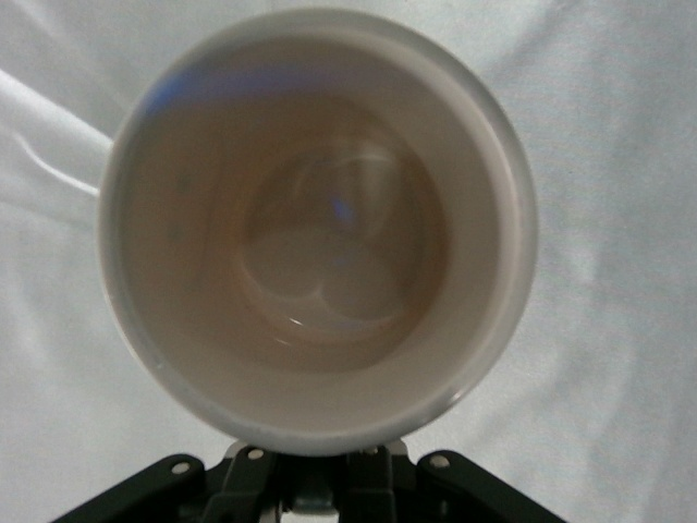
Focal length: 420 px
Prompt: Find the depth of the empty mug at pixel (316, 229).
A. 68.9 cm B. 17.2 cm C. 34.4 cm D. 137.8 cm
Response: B

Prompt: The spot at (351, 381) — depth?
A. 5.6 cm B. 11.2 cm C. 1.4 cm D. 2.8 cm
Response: B

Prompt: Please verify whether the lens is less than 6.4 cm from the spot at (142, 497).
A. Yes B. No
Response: B

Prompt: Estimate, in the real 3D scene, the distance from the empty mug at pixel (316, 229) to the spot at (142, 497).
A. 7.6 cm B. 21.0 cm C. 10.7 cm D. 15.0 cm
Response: C

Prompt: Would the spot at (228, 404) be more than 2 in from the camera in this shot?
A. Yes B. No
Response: A

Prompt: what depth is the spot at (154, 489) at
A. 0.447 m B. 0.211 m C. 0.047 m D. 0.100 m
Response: D

